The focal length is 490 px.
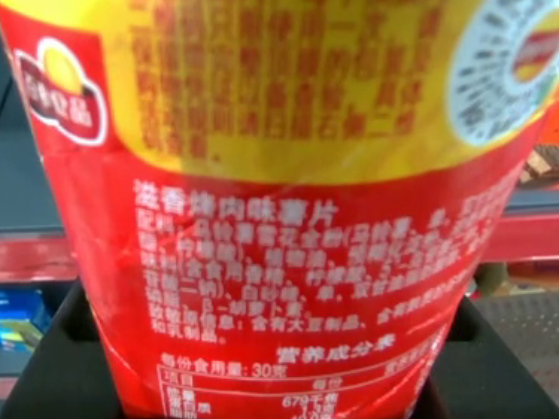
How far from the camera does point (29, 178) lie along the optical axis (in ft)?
1.395

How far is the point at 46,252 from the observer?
40.9 cm

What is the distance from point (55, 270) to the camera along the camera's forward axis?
0.420m

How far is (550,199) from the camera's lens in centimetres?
42.3

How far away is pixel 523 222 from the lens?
1.395ft
